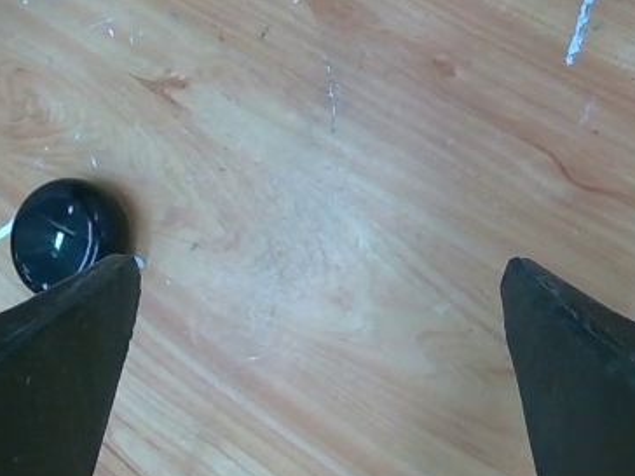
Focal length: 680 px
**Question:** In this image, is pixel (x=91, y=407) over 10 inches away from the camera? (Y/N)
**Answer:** N

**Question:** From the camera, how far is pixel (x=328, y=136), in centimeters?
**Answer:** 24.9

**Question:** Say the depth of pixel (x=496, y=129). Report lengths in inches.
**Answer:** 9.0

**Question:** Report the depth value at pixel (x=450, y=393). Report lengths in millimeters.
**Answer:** 234

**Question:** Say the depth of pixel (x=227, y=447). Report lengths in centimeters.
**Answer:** 26.2

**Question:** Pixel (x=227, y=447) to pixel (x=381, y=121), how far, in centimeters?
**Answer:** 13.4

